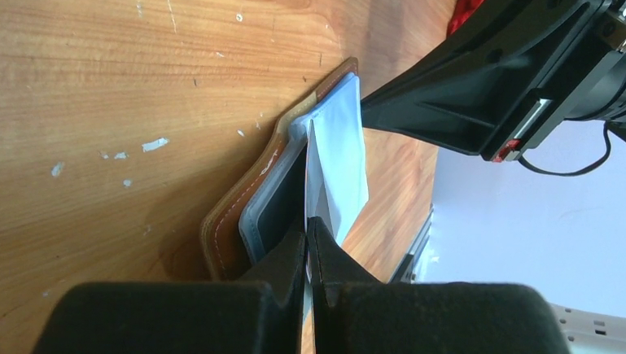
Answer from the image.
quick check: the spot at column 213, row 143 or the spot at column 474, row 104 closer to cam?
spot at column 213, row 143
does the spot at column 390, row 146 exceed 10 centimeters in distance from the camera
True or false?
true
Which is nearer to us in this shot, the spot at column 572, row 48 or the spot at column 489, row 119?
spot at column 572, row 48
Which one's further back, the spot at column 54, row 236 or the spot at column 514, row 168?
spot at column 514, row 168
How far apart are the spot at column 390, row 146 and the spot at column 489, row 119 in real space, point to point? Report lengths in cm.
12.9
